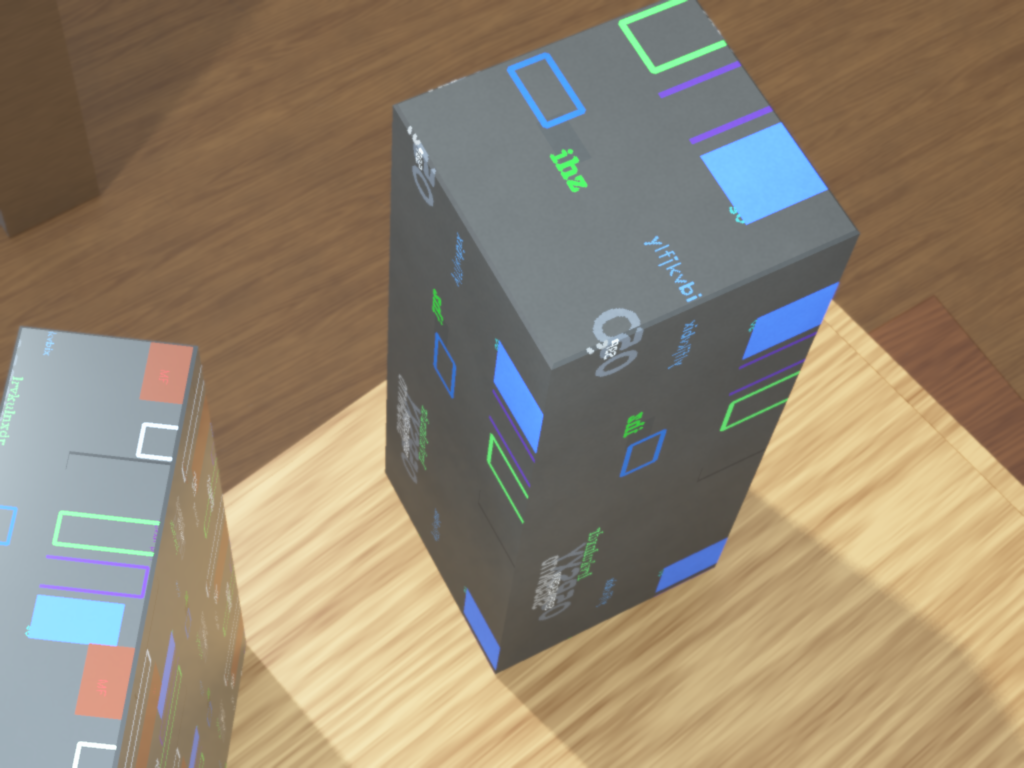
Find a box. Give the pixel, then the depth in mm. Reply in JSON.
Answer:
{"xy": [594, 318], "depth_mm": 381}

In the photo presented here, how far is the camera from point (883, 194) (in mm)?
2175

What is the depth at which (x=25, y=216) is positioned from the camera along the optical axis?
205.1 cm

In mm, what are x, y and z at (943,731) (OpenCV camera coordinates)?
(123, 99, 543)

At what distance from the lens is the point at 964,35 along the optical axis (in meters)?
2.289

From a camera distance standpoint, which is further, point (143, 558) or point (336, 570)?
point (336, 570)

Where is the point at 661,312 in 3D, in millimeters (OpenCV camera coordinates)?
(30, -14, 383)

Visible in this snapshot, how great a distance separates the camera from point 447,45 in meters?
2.230

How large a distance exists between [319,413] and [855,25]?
820 mm

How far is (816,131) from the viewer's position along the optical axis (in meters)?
2.209

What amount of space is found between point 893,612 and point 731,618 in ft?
0.158

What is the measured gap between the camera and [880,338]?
4.156 feet

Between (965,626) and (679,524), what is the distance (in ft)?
0.354

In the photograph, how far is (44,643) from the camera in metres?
0.352

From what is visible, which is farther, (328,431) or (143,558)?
(328,431)

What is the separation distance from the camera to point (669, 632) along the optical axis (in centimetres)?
55.1

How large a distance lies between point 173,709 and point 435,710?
0.140 m

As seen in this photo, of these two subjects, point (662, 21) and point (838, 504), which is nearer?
point (662, 21)
